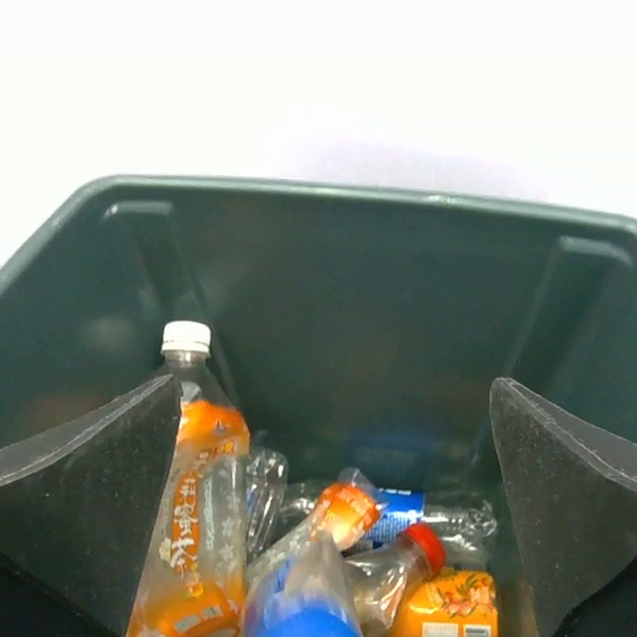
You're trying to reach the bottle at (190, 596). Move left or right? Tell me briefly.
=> To line up with the bottle at (190, 596), the gripper must shift left.
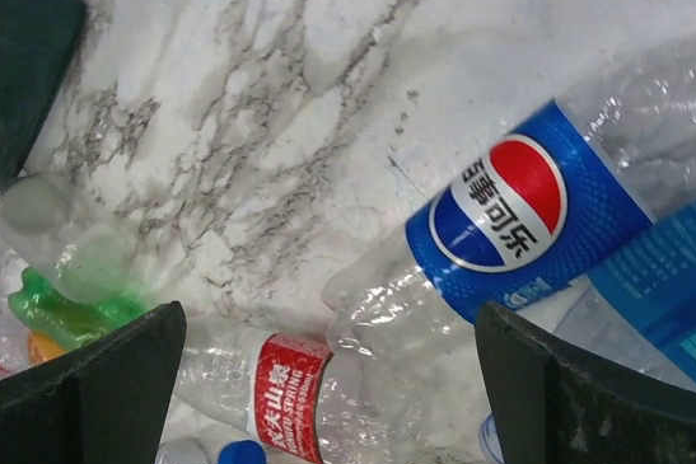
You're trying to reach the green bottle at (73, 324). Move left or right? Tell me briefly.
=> To line up with the green bottle at (73, 324), the gripper must shift left.
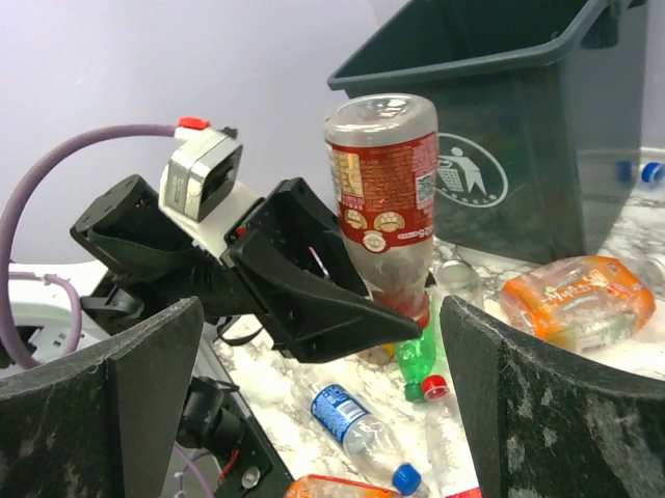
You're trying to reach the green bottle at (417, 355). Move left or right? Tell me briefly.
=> To line up with the green bottle at (417, 355), the gripper must shift right.
